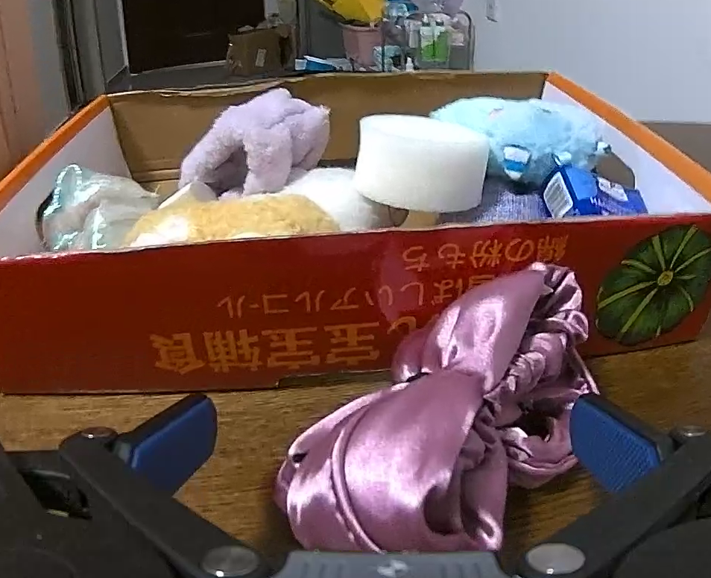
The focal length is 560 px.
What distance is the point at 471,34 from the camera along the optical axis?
1784 millimetres

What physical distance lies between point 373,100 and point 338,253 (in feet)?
0.755

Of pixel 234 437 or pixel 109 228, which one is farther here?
pixel 109 228

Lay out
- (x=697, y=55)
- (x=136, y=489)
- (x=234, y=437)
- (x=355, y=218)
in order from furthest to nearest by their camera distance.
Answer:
(x=697, y=55), (x=355, y=218), (x=234, y=437), (x=136, y=489)

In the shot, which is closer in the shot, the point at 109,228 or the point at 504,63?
the point at 109,228

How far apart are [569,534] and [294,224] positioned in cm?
16.5

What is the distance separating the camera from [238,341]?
7.85 inches

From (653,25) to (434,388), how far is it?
1.049 meters

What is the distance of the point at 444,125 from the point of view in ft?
0.842

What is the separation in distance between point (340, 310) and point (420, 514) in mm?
92

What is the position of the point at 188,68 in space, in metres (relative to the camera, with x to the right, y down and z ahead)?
(-1.386, -1.772, 4.169)

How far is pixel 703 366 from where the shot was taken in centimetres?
21.3

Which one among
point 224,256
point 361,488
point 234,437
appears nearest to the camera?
point 361,488

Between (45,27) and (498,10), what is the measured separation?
2.509 metres

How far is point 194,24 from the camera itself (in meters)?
4.095

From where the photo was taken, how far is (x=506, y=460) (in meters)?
0.146

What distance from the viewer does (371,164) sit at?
0.242 meters

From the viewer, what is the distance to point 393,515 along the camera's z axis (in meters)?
0.117

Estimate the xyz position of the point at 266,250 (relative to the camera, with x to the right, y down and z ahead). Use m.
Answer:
(-0.029, -0.012, 0.177)

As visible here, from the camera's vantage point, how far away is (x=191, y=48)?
4.209 m

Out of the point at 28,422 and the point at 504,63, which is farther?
the point at 504,63

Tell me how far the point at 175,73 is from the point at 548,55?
3.545m

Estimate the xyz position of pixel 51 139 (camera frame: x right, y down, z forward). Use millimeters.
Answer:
(-176, -83, 277)
